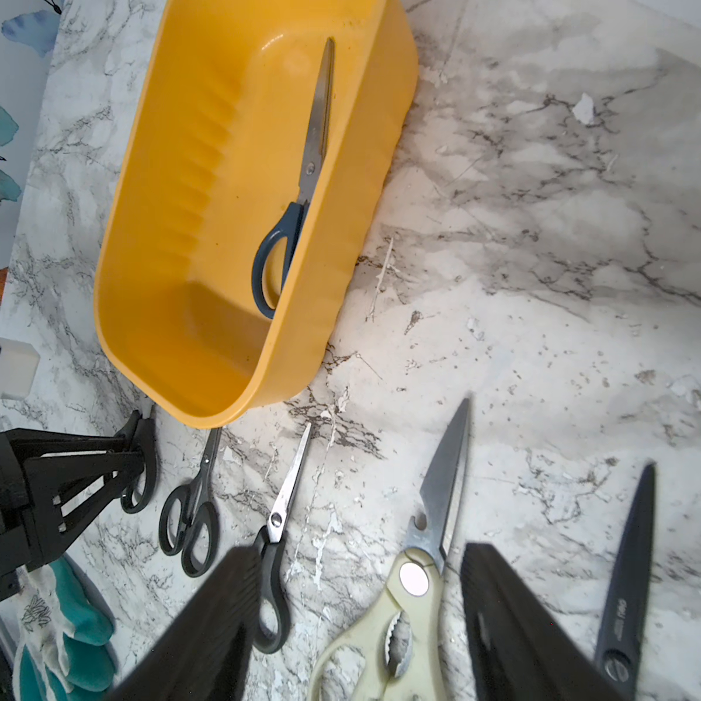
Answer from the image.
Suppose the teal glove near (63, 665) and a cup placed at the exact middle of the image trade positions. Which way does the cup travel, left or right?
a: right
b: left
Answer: b
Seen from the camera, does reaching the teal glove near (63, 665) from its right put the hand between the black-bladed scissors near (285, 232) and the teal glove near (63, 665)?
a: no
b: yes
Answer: b
